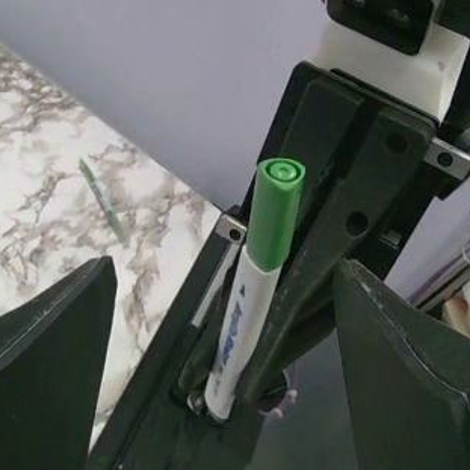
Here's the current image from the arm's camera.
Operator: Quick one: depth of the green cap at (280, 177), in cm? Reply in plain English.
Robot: Along the camera's viewing axis, the green cap at (280, 177) is 14.8 cm out.
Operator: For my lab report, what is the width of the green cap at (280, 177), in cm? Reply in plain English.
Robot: The green cap at (280, 177) is roughly 1.2 cm across.
